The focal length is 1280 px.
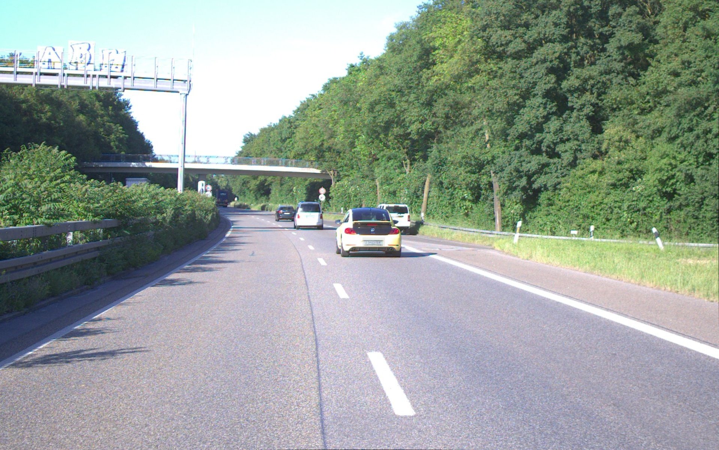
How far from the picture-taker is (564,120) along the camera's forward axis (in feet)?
199

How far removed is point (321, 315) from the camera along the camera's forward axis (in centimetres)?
1803

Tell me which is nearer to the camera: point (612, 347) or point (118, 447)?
point (118, 447)

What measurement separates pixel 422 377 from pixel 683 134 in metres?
41.4

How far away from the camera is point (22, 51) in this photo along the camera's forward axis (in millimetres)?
70198

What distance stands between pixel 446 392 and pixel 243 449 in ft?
9.68

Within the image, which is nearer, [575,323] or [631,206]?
[575,323]

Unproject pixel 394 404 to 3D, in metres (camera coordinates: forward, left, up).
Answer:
(9.92, -0.29, -1.41)

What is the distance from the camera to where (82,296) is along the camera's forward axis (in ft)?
70.2

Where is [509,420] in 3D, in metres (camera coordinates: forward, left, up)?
(9.32, -1.11, -1.44)

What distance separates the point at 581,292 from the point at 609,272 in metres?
6.45

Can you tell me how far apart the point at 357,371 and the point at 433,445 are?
356 cm

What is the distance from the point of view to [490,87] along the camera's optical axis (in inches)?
2422

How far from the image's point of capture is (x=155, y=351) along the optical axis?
1318 centimetres

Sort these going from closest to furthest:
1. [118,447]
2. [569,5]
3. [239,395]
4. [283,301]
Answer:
[118,447]
[239,395]
[283,301]
[569,5]

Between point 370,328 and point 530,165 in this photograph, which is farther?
point 530,165

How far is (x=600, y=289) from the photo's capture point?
2461cm

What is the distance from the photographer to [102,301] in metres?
19.9

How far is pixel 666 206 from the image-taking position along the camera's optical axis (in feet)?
171

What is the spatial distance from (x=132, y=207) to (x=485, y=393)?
2089 cm

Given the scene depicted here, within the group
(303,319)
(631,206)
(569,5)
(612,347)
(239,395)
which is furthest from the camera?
(569,5)

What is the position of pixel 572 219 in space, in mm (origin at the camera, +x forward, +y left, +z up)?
(59757, -10007, 49)

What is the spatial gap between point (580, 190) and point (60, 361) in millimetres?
48859
